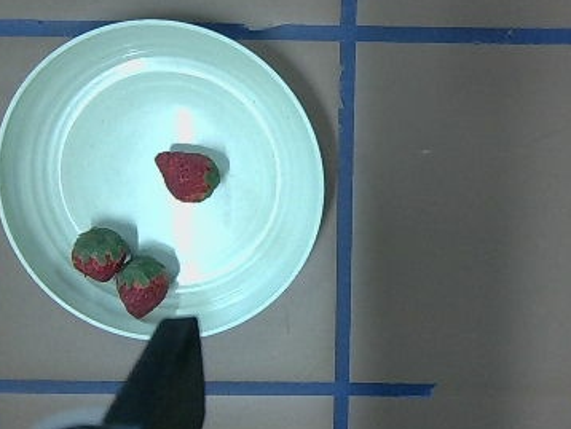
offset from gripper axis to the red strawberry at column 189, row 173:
left: 0.13 meters, down: 0.03 meters
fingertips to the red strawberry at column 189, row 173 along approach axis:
0.28 meters
